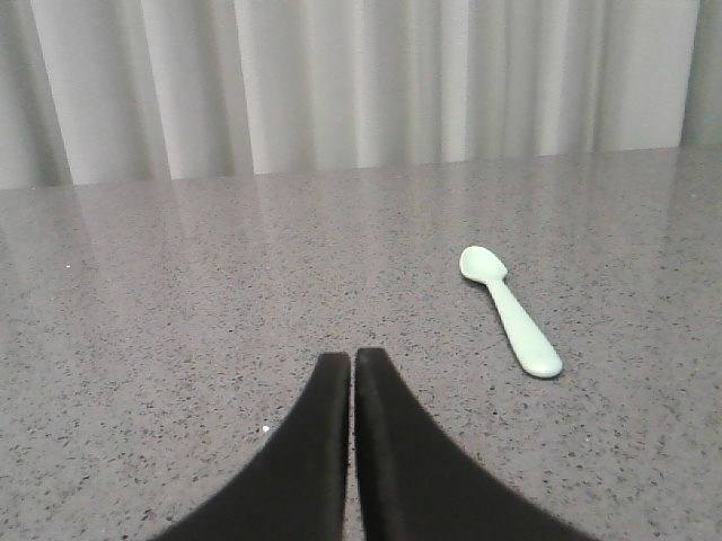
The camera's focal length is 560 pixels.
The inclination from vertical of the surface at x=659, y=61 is 2 degrees.
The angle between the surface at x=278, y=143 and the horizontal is 89 degrees.
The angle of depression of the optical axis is 25 degrees.
